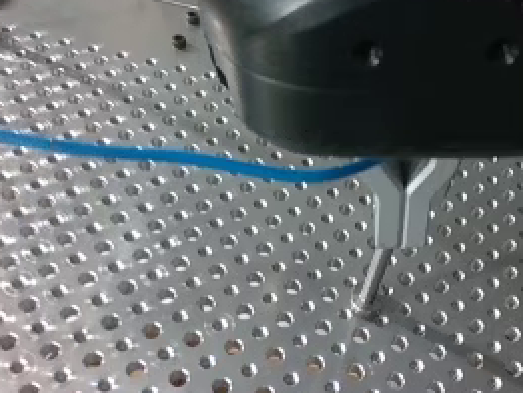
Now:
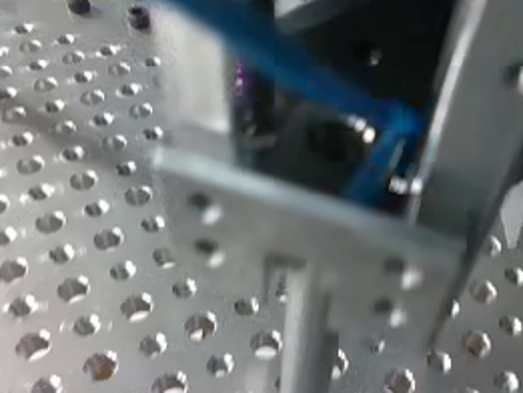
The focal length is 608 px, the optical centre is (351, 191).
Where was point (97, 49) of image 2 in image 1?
[200, 73]
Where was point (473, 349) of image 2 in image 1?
[441, 230]
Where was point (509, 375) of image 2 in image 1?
[460, 241]
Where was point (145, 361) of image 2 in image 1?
[283, 243]
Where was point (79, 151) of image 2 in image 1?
[212, 138]
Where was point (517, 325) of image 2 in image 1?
[462, 218]
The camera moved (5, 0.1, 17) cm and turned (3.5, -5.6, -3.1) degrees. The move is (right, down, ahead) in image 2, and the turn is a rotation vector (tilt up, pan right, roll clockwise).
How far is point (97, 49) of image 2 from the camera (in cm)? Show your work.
Same point in image 1: (200, 73)
Lens distortion: small
Without the rotation = (200, 73) rotated by (-3.5, 5.6, 3.1) degrees = (268, 107)
Disparity in x = 268 - 97 = 171 px
Pixels from centre = 268 - 351 = -83 px
Depth = (focal length * move right - pixels from centre * move ahead) / disparity = (608 * 5 - (-83) * 17) / 171 = (3040 - (-1411)) / 171 = 4451 / 171 = 26.0 cm
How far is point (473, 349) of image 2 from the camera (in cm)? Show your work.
Same point in image 1: (441, 230)
Lens distortion: small
Without the rotation = (441, 230) rotated by (-3.5, 5.6, 3.1) degrees = (500, 275)
Disparity in y = 275 - 349 = -74 px
Pixels from centre = 275 - 191 = 84 px
Depth = (focal length * move down - pixels from centre * move ahead) / disparity = (608 * 0.1 - 84 * 17) / (-74) = (60.8 - 1428) / (-74) = -1367.2 / (-74) = 18.5 cm
